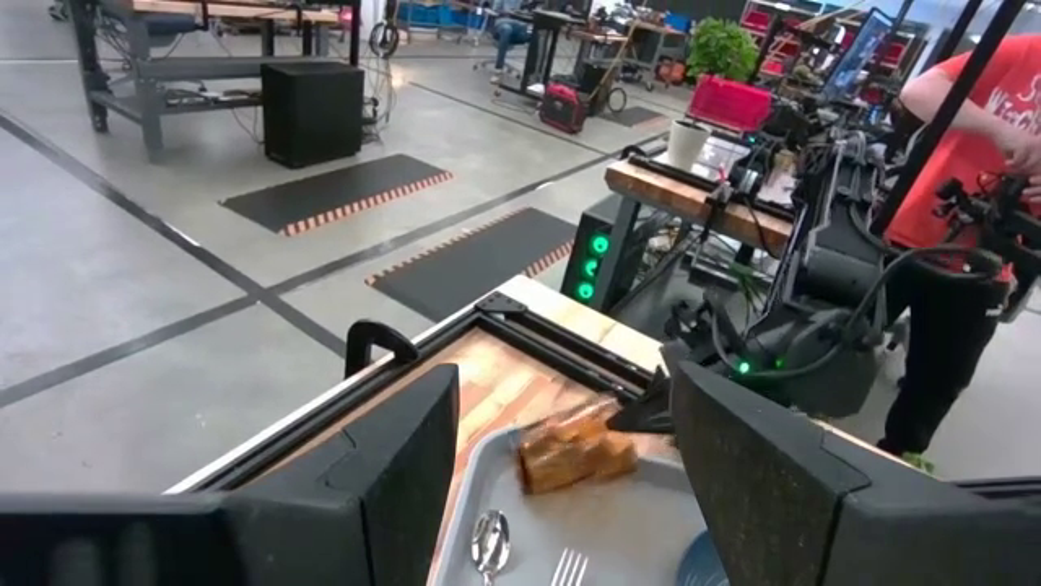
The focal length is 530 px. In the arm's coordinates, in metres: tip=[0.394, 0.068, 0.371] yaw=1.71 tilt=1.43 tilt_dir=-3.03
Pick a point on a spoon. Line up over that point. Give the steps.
Spoon: at (490, 542)
Going straight down, the gripper lands: below the image
Gap right in the image ≈ 0.033 m
Gap up in the image ≈ 0.233 m
Image right, in the arm's axes = (cos(yaw), sin(yaw)) = (cos(1.71), sin(1.71)) = (-0.139, 0.990)
Image up, in the arm's axes = (-sin(yaw), cos(yaw)) = (-0.990, -0.139)
Move = gap right × image right + gap up × image up = 0.033 × (-0.139, 0.990) + 0.233 × (-0.990, -0.139) = (-0.235, 0.000) m
New position = tip + move = (0.394, 0.068) + (-0.235, 0.000) = (0.159, 0.068) m
Distance to move = √((-0.235)² + 0.000²) = 0.235 m
Lined up already (within 0.02 m)? 0.235 ≥ 0.02, so no
